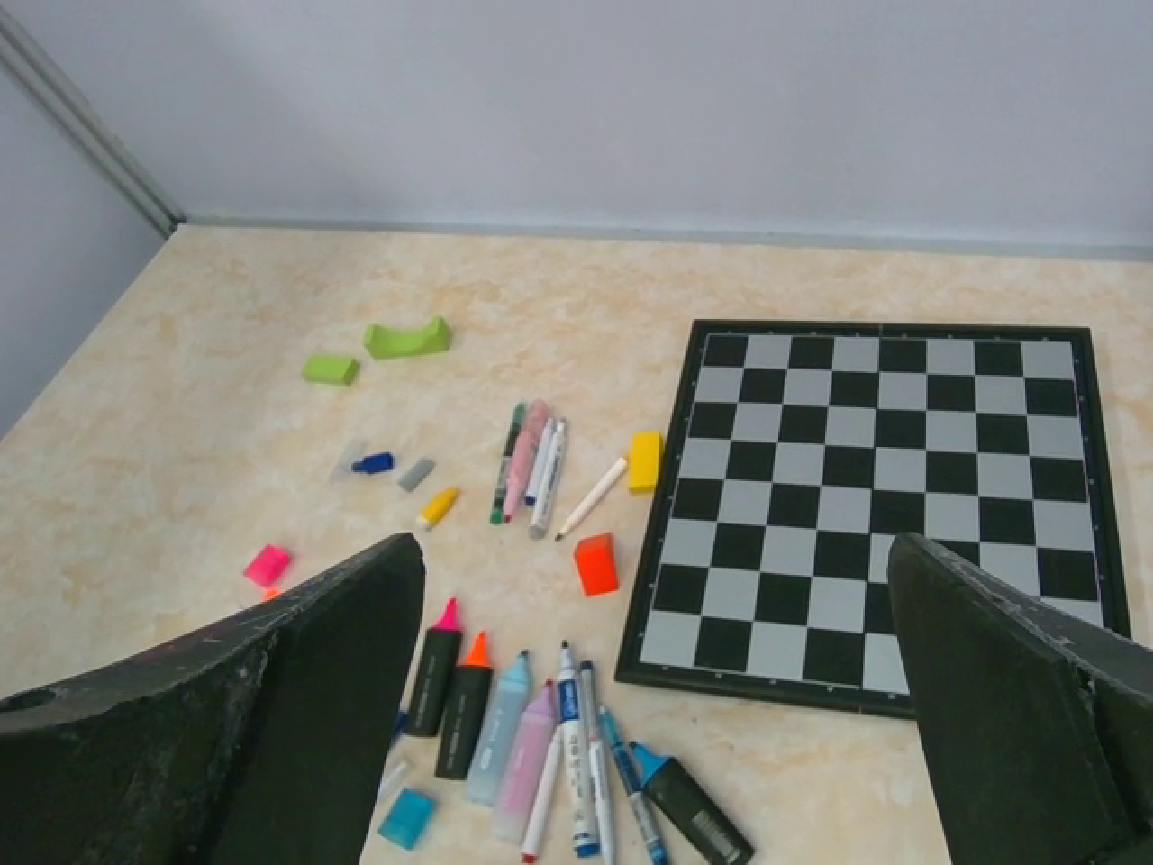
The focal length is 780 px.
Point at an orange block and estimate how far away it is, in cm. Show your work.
Pixel: (595, 548)
Opposite edges: (591, 535), (599, 594)
Size in pixels = √((599 − 591)² + (594 − 535)²) = 60 px
Real size ≈ 4.3 cm
Distance = focal length × real size / size in pixels = 780 × 4.3 / 60 = 55.9 cm
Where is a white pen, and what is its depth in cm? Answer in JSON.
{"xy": [617, 469], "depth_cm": 62.4}
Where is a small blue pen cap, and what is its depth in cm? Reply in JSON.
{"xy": [404, 824], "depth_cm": 49.5}
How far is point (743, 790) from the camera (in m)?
0.481
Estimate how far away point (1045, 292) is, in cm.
65.7
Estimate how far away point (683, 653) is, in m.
0.515
